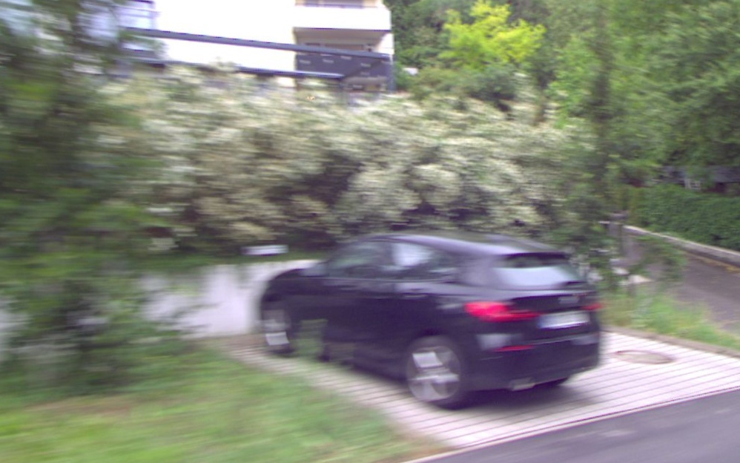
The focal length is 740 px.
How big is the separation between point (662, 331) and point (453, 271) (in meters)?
4.90

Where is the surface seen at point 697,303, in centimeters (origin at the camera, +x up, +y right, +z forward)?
(-109, 517, 1124)

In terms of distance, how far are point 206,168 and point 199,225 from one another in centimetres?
89

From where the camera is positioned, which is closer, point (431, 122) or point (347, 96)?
point (431, 122)

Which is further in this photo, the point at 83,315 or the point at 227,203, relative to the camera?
the point at 227,203

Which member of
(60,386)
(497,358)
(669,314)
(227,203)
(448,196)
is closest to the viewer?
(497,358)

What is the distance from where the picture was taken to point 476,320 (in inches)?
232

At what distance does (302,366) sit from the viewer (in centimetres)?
750

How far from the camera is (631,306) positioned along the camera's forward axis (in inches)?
414

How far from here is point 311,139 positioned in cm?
1057

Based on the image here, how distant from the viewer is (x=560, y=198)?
39.3 feet

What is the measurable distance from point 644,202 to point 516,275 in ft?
55.1

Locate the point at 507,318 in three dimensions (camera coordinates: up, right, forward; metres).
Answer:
(-0.68, 1.12, 5.89)

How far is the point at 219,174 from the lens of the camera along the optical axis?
943 centimetres

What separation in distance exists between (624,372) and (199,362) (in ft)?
14.9

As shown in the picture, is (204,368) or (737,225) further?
(737,225)

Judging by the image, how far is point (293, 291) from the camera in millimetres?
7993

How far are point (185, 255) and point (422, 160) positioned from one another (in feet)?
12.8

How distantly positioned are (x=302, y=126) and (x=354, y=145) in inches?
29.2

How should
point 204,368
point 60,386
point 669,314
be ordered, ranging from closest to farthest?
point 60,386
point 204,368
point 669,314

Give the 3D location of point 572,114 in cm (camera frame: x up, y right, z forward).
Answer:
(219, 396, 1416)

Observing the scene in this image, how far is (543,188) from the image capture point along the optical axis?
1226cm

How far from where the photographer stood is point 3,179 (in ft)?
22.9
